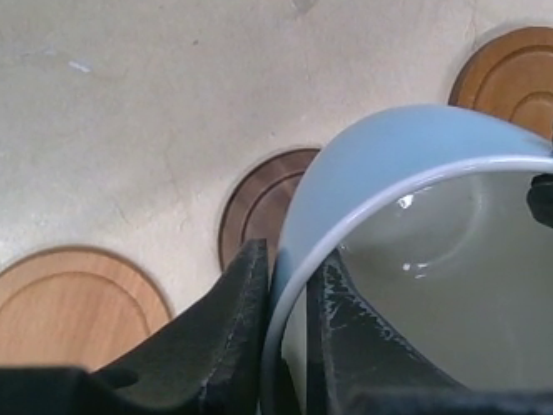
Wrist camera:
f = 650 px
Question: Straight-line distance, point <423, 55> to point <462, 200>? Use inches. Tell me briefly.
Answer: Measured point to point, point <423, 55> and point <462, 200> are 6.2 inches apart.

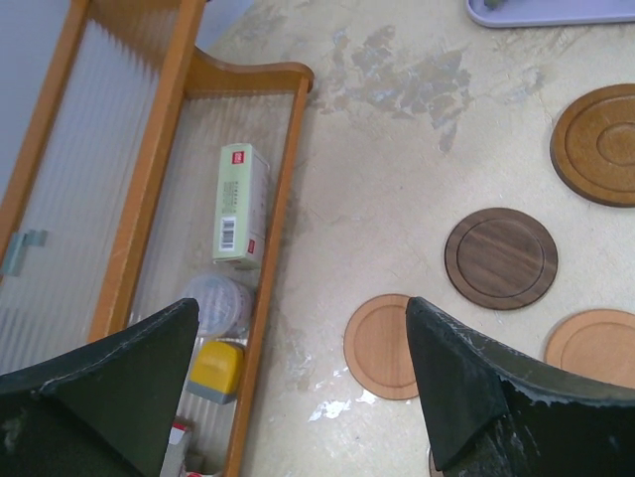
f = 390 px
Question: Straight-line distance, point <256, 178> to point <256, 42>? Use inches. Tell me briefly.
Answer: Measured point to point, point <256, 178> and point <256, 42> are 8.6 inches apart.

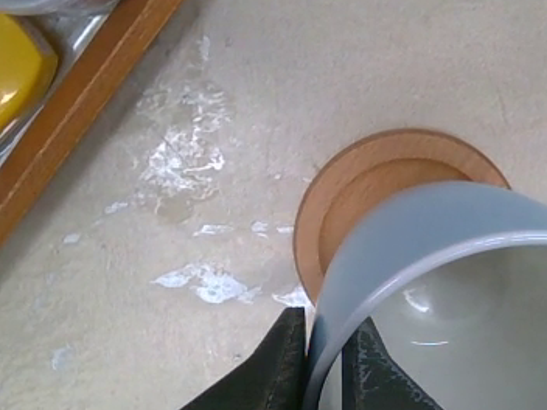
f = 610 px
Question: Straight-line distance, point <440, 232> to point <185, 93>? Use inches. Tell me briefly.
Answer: Measured point to point, point <440, 232> and point <185, 93> are 5.5 inches apart.

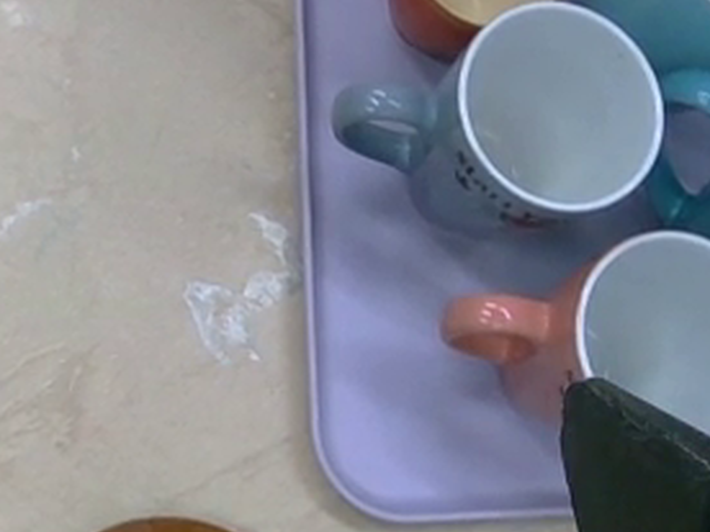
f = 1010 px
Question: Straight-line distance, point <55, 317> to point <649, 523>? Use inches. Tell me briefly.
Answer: Measured point to point, point <55, 317> and point <649, 523> are 10.9 inches apart.

